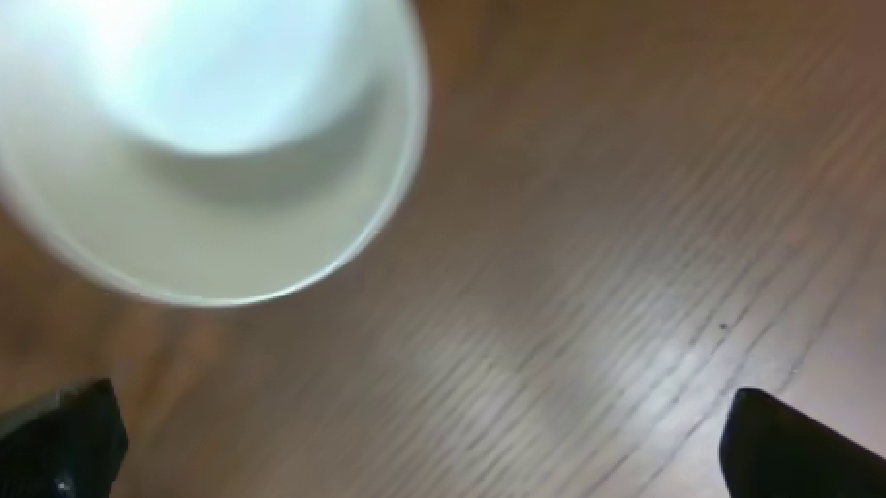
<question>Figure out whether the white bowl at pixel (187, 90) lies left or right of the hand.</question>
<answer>It's left for the white bowl at pixel (187, 90).</answer>
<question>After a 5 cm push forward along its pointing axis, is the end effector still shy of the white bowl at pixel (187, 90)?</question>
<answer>yes</answer>
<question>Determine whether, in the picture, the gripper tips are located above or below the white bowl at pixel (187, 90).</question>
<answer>The gripper tips appear below the white bowl at pixel (187, 90) in the picture.</answer>
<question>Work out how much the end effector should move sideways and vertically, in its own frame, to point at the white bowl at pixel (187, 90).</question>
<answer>Move 7.4 cm to the left and 2.1 cm up.</answer>
